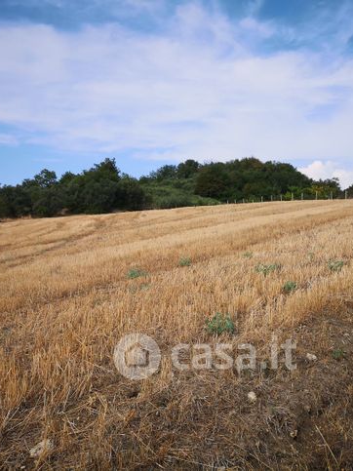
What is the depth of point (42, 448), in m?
3.033
